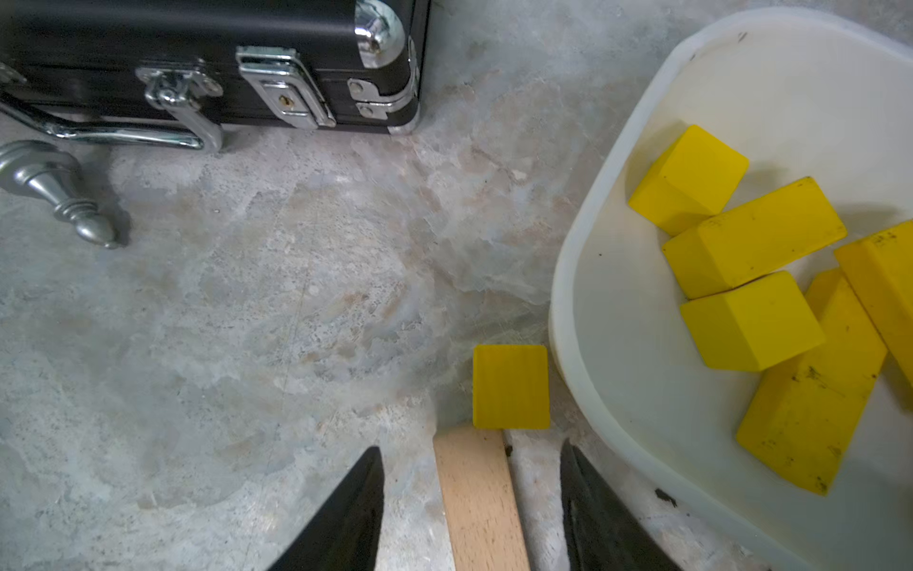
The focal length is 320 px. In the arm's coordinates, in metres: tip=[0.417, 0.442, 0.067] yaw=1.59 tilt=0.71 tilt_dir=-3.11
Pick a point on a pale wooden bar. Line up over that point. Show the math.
Pale wooden bar: at (481, 504)
Spot straight below the gripper: (466, 436)
Gap right in the picture ≈ 0.007 m
Gap up in the picture ≈ -0.024 m
Picture right, in the arm's axes = (cos(yaw), sin(yaw)) = (cos(1.59), sin(1.59)) = (-0.019, 1.000)
Picture up, in the arm's axes = (-sin(yaw), cos(yaw)) = (-1.000, -0.019)
Move = gap right × picture right + gap up × picture up = 0.007 × (-0.019, 1.000) + (-0.024) × (-1.000, -0.019) = (0.024, 0.007) m
New position = tip + move = (0.417, 0.442) + (0.024, 0.007) = (0.441, 0.449) m
Distance to move = √(0.024² + 0.007²) = 0.025 m
Lined up before the move (within 0.02 m)? 0.025 ≥ 0.02, so no
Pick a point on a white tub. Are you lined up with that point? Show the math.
White tub: at (568, 297)
Spot straight below the gripper: (466, 436)
Gap right in the picture ≈ 0.030 m
Gap up in the picture ≈ 0.045 m
Picture right, in the arm's axes = (cos(yaw), sin(yaw)) = (cos(1.59), sin(1.59)) = (-0.019, 1.000)
Picture up, in the arm's axes = (-sin(yaw), cos(yaw)) = (-1.000, -0.019)
Move = gap right × picture right + gap up × picture up = 0.030 × (-0.019, 1.000) + 0.045 × (-1.000, -0.019) = (-0.046, 0.029) m
New position = tip + move = (0.417, 0.442) + (-0.046, 0.029) = (0.371, 0.471) m
Distance to move = √((-0.046)² + 0.029²) = 0.054 m
Lined up (within 0.02 m)? 0.054 ≥ 0.02, so no
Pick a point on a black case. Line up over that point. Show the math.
Black case: at (197, 29)
Spot straight below the gripper: (466, 436)
Gap right in the picture ≈ -0.105 m
Gap up in the picture ≈ 0.142 m
Picture right, in the arm's axes = (cos(yaw), sin(yaw)) = (cos(1.59), sin(1.59)) = (-0.019, 1.000)
Picture up, in the arm's axes = (-sin(yaw), cos(yaw)) = (-1.000, -0.019)
Move = gap right × picture right + gap up × picture up = -0.105 × (-0.019, 1.000) + 0.142 × (-1.000, -0.019) = (-0.140, -0.108) m
New position = tip + move = (0.417, 0.442) + (-0.140, -0.108) = (0.277, 0.334) m
Distance to move = √((-0.140)² + (-0.108)²) = 0.177 m
Lined up before the move (within 0.02 m)? 0.177 ≥ 0.02, so no
